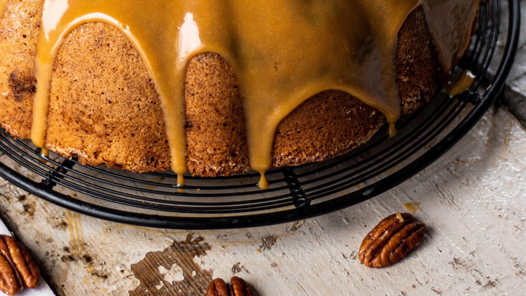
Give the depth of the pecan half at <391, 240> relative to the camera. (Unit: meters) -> 0.570 metres
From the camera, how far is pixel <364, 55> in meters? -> 0.555 metres
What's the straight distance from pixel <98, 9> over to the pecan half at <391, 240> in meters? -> 0.155 metres
